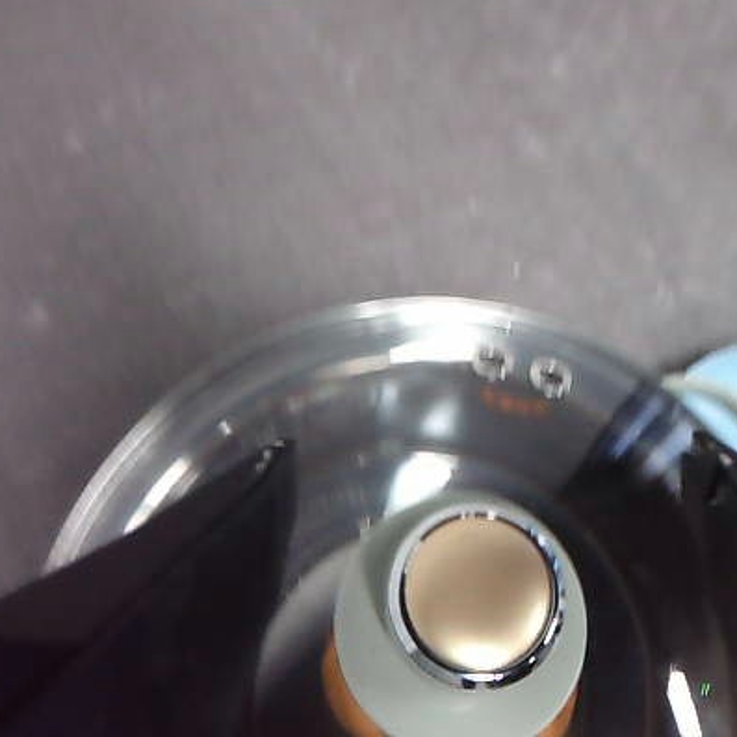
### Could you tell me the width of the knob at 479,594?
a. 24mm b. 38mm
b

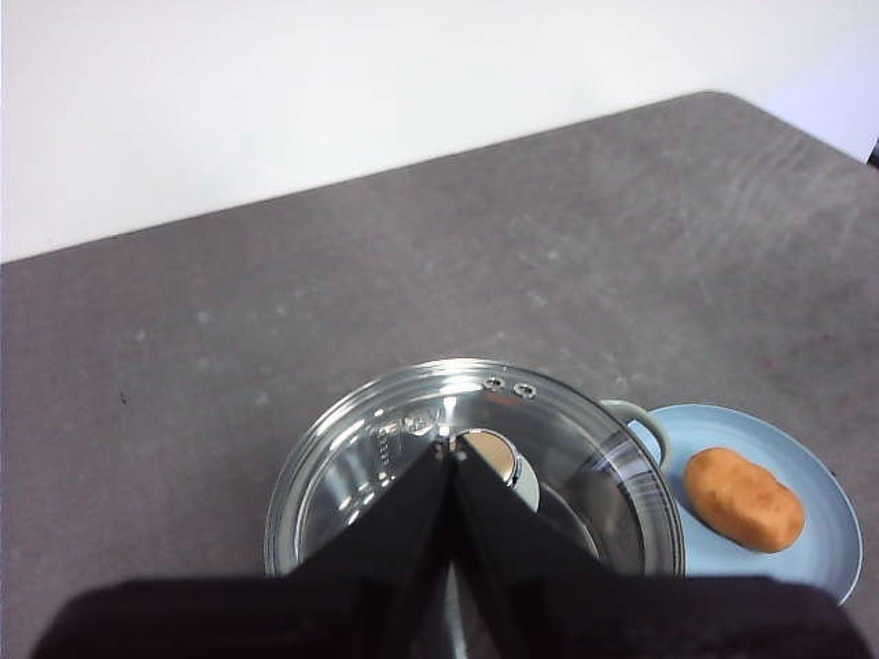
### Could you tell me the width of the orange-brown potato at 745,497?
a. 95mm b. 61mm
b

